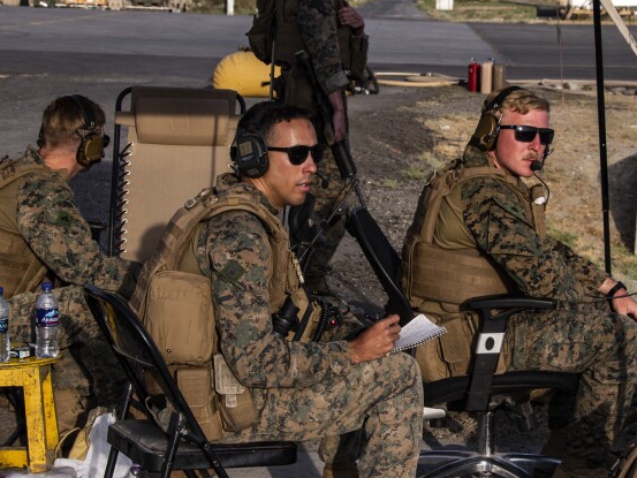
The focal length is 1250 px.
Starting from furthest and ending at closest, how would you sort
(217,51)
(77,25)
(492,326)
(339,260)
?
1. (77,25)
2. (217,51)
3. (339,260)
4. (492,326)

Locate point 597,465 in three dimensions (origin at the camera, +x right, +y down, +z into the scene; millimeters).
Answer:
(1090, 888, 4819)

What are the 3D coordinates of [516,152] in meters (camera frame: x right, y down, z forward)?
(0.76, -0.33, 4.77)

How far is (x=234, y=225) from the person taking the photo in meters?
3.81

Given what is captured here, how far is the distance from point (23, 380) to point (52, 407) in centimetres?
21

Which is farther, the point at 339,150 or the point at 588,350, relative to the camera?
the point at 339,150

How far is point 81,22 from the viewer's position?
3627 centimetres

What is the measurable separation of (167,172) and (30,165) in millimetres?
1768

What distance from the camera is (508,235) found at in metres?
4.63

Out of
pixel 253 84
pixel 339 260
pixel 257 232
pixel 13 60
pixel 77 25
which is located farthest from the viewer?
pixel 77 25

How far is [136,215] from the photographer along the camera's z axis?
6816mm

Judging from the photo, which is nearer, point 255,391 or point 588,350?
point 255,391

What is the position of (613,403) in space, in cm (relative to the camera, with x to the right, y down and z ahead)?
(114, 64, 478)

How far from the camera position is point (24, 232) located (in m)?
5.05

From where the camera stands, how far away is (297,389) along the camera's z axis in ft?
13.2

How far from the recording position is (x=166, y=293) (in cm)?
381

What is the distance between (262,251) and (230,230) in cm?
11

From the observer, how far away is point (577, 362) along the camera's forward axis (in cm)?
475

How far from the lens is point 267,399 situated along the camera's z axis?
4030 mm

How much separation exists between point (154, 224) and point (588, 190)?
7.65 m

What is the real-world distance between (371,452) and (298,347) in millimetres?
424

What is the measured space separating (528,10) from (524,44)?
3307 cm
